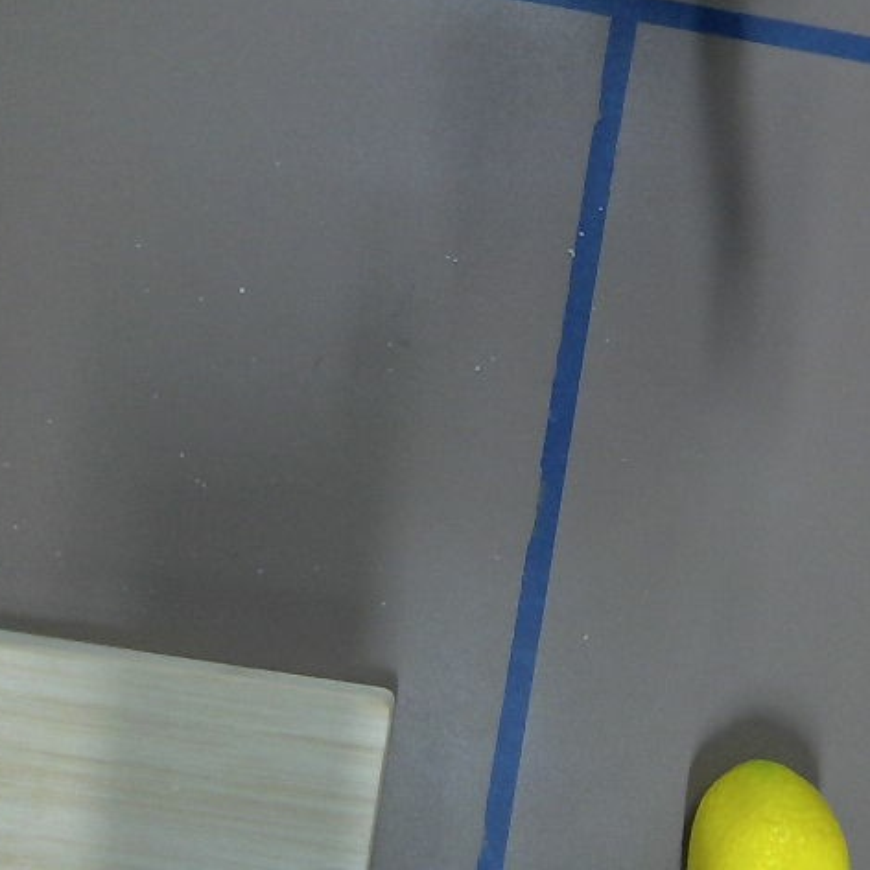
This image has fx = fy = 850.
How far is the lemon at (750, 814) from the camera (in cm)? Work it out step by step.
Actual size ≈ 4.7 cm
Edges: (695, 814), (834, 814)
Apparent size = 834 - 695 = 139 px
Depth = focal length * actual size / apparent size = 850 * 4.7 / 139 = 28.7 cm
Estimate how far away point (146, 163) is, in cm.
31.3
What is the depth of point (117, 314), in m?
0.313
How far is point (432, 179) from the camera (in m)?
0.319
